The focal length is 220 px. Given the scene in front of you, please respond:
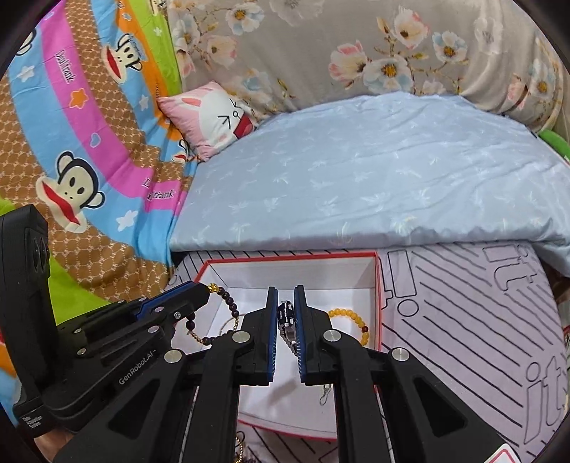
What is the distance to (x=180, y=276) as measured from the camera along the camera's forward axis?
39.1 cm

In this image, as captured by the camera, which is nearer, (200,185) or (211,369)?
(211,369)

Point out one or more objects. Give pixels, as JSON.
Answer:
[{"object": "metal watch", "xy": [286, 315]}]

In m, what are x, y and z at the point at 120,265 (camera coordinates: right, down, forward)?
(-0.357, 0.055, 0.378)

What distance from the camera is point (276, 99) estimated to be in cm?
88.4

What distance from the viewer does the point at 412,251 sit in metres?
0.275

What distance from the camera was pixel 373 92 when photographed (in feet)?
2.489

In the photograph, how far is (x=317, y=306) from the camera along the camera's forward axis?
0.875ft

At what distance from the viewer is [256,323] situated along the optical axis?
86mm

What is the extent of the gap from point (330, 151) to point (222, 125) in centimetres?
52.5

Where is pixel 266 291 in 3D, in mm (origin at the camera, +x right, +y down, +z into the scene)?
(-28, 73, 311)

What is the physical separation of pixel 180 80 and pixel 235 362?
3.588ft

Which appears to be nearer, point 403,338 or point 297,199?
point 403,338

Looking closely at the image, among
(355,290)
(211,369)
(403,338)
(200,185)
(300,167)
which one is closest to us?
(211,369)

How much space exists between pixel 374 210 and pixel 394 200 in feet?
0.131

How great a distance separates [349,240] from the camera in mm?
297

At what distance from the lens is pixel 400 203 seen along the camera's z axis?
0.988ft

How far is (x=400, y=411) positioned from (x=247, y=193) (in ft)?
1.528
